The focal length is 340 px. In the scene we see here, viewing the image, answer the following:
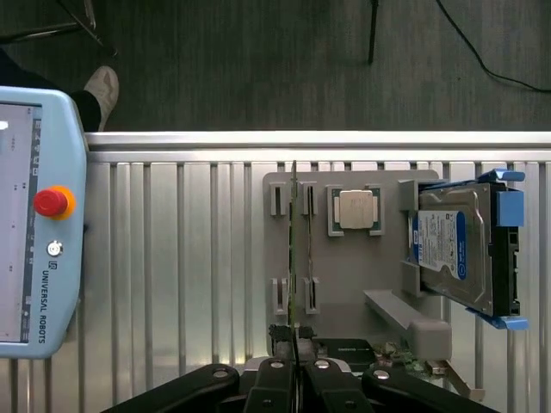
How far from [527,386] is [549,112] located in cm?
131.2

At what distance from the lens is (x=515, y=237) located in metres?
0.25

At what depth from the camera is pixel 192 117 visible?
1237 mm

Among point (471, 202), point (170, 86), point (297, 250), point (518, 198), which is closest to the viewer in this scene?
point (518, 198)

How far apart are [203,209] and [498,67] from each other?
55.88 inches

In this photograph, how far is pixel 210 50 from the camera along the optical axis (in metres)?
1.25

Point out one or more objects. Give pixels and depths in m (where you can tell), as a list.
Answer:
- teach pendant (39, 224): 0.365 m
- square silver CPU (357, 209): 0.384 m
- grey holder tray (344, 275): 0.397 m
- ram (293, 249)
- hard drive (456, 249): 0.294 m

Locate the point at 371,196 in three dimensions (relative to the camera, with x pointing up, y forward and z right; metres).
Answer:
(0.016, 0.384, 0.109)

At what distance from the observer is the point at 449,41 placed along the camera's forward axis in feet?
4.23

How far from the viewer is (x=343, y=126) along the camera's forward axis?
49.61 inches

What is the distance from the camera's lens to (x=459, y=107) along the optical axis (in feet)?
4.21

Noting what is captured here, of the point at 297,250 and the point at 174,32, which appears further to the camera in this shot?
the point at 174,32

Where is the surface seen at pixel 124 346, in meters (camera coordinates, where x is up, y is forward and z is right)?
(-0.161, 0.398, -0.178)

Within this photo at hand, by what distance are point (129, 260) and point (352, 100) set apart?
1089 mm

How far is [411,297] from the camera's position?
15.71 inches

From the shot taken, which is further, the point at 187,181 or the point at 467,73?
the point at 467,73

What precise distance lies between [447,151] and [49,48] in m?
1.41

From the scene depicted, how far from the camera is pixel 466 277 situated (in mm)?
281
